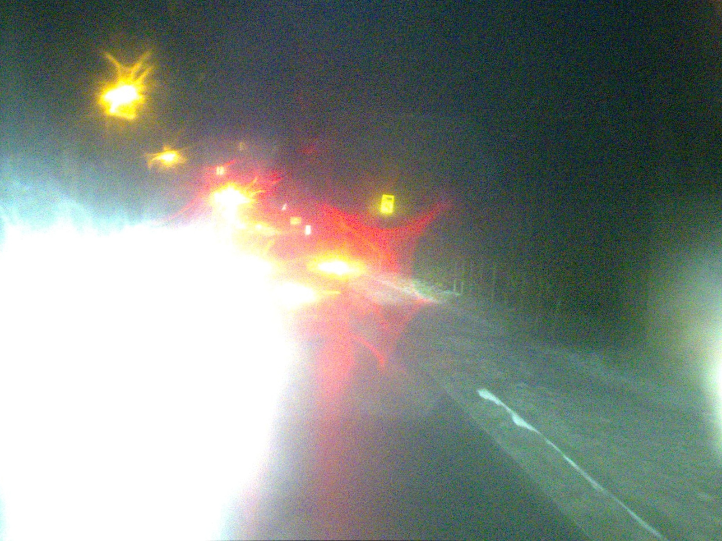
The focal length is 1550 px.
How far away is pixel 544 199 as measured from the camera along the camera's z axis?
41274 mm

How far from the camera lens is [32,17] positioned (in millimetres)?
38925

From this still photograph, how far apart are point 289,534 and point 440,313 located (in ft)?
72.3

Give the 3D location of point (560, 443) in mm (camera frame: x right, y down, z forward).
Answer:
(1437, 1240, 11158)

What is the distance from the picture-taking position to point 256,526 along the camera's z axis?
325 inches

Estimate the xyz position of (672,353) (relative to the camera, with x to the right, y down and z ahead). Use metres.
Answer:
(3.81, 1.01, 19.02)

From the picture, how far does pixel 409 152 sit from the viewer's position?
182 ft

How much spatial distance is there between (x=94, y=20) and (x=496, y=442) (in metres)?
33.0

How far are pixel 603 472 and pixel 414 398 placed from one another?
224 inches

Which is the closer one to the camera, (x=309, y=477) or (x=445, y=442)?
(x=309, y=477)

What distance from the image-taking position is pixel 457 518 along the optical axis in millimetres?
8595

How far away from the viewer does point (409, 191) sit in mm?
55453

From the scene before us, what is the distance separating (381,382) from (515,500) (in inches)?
286

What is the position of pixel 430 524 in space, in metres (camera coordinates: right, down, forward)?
(0.38, 1.37, 8.39)

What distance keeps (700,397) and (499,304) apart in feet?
58.1

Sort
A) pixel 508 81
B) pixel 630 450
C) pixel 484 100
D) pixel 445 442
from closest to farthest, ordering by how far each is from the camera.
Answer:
pixel 630 450 < pixel 445 442 < pixel 484 100 < pixel 508 81

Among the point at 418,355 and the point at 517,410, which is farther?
the point at 418,355

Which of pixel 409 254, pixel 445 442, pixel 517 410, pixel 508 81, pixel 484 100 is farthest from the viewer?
pixel 409 254

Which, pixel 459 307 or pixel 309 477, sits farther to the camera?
pixel 459 307

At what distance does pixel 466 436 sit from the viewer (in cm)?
1228

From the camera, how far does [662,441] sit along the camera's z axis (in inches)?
439

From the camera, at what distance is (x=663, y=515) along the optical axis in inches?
320

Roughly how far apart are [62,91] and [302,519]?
132 feet
